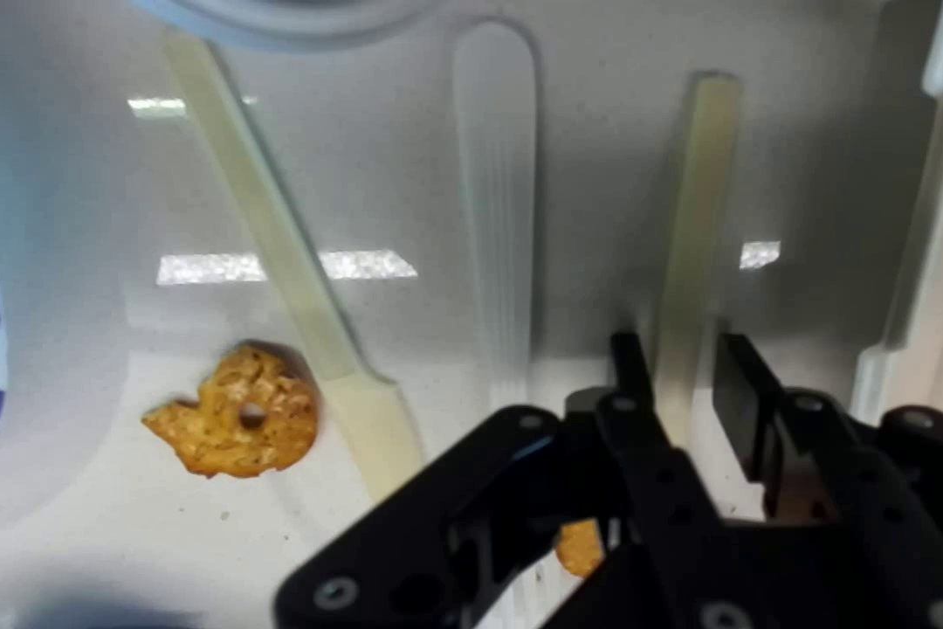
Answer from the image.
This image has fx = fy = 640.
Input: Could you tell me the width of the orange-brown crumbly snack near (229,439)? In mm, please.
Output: 28
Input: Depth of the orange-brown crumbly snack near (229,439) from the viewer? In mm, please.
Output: 161
